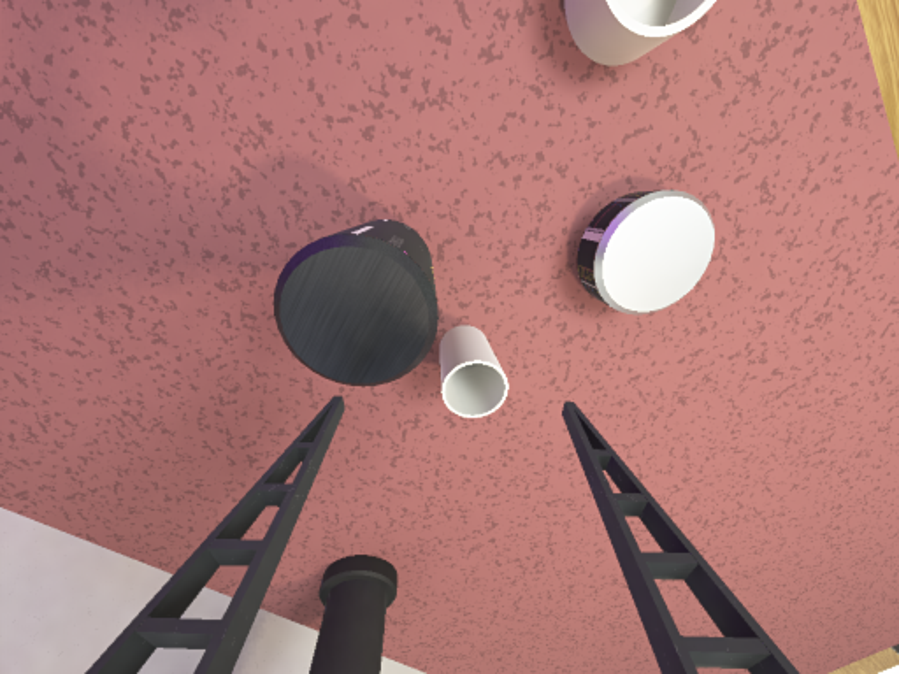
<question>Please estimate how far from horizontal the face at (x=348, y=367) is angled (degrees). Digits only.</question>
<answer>0</answer>
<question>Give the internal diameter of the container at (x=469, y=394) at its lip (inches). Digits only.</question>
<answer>1.6</answer>
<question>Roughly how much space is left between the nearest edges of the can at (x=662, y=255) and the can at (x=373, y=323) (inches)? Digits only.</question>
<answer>4.4</answer>
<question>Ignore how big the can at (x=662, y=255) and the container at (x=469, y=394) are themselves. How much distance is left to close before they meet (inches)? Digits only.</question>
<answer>3.4</answer>
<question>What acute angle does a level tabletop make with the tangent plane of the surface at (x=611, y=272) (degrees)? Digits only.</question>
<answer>2</answer>
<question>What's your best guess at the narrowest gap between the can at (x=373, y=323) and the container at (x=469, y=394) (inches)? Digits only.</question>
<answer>1.5</answer>
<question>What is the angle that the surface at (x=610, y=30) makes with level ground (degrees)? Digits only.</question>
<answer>89</answer>
